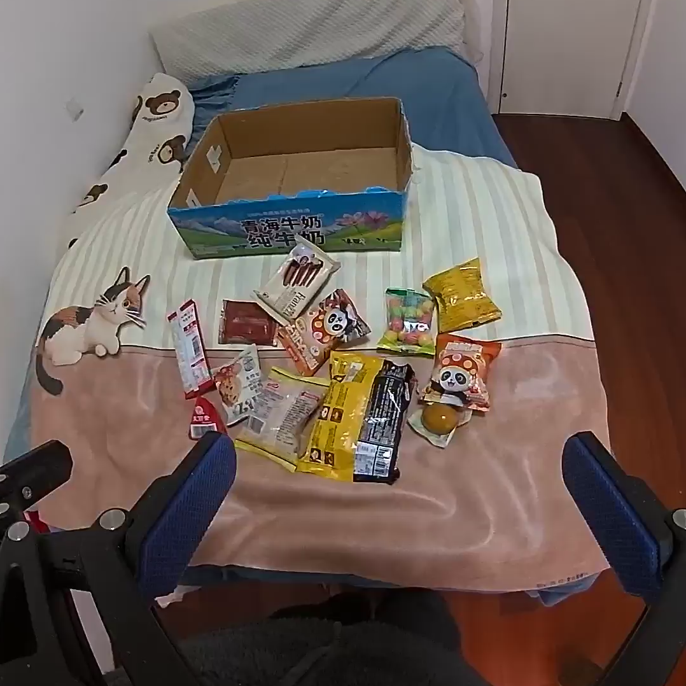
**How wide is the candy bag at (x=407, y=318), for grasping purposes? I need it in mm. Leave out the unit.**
65

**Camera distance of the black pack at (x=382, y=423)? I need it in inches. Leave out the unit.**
18

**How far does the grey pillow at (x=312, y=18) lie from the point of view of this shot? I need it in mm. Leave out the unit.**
1359

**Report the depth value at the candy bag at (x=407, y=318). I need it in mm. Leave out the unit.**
515

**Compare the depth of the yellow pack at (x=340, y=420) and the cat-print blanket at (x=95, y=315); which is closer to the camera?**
yellow pack

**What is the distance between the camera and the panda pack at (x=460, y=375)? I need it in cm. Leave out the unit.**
46

